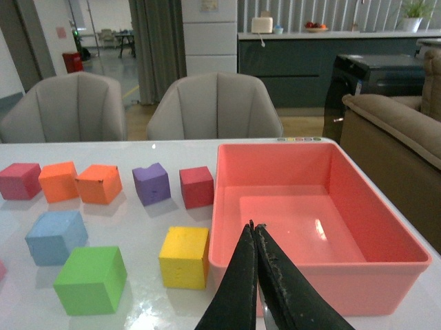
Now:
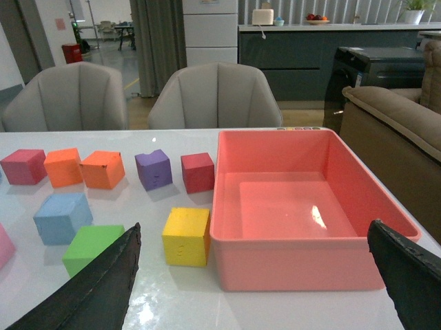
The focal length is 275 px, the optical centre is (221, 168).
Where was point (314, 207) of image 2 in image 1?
[317, 224]
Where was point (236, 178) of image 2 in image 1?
[236, 192]
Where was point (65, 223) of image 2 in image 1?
[58, 243]
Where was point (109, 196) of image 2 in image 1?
[106, 211]
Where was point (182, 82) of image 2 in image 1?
[182, 92]
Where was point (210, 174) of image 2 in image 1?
[209, 188]
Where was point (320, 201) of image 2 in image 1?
[323, 216]
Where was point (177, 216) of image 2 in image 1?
[175, 236]
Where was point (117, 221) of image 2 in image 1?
[113, 239]
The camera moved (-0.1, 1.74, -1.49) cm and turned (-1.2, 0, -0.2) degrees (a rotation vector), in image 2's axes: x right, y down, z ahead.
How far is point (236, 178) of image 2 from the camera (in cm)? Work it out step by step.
Match in image 1: (236, 192)
Lens distortion: small
Without the rotation = (236, 192) rotated by (1.2, 0, 0.2) degrees = (236, 186)
Shift in y = 186 − 178 = 8 px, too small to triangulate
Depth ≈ 61.4 cm
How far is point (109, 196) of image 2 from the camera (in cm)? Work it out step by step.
Match in image 1: (106, 211)
Lens distortion: small
Without the rotation = (106, 211) rotated by (1.2, 0, 0.2) degrees = (106, 205)
Shift in y = 205 − 196 = 9 px, too small to triangulate
Depth ≈ 57.0 cm
